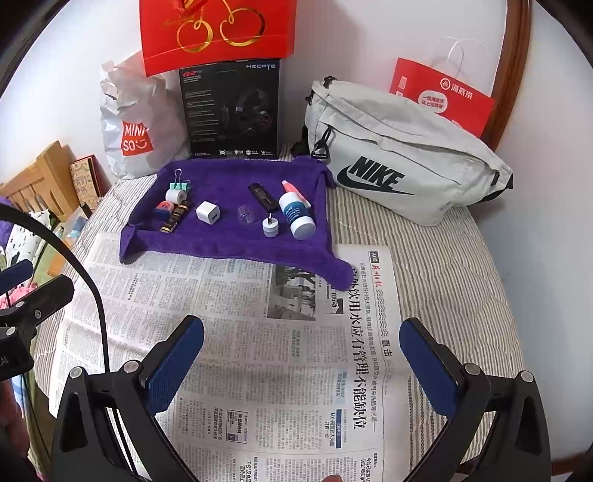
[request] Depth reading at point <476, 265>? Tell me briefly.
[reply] 33.7 cm, roughly.
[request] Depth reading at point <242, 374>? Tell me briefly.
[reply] 21.9 cm, roughly.
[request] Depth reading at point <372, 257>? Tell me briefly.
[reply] 32.6 cm, roughly.
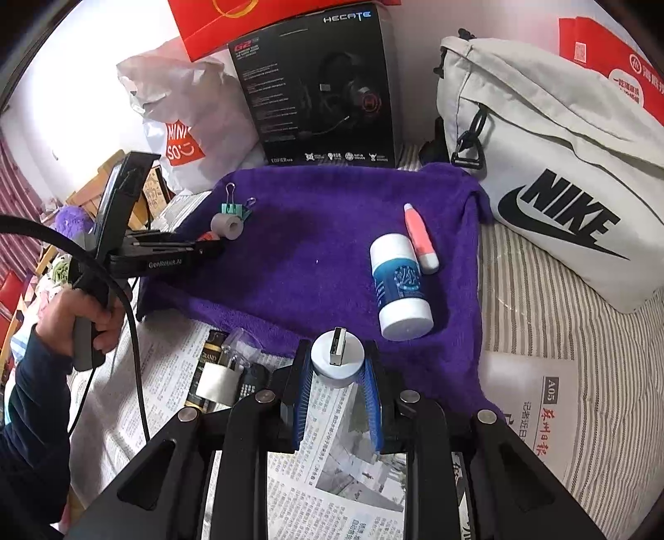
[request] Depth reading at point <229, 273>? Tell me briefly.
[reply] 25.1 cm, roughly.
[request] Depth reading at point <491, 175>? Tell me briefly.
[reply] 19.2 cm, roughly.
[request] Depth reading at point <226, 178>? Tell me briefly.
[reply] 32.8 cm, roughly.
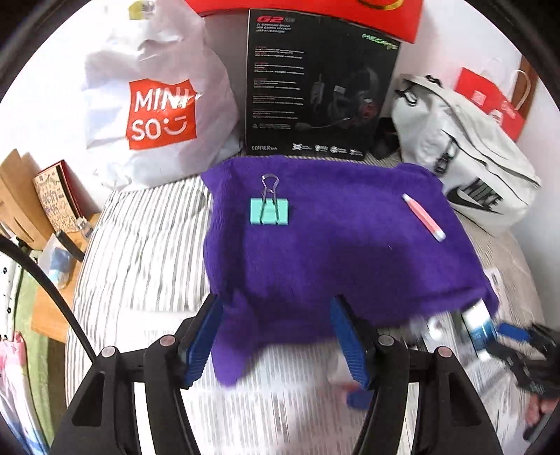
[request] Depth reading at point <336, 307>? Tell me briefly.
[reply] 10.6 cm, roughly.
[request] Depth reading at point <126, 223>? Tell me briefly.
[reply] 23.4 cm, roughly.
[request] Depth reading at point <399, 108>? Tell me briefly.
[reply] 28.4 cm, roughly.
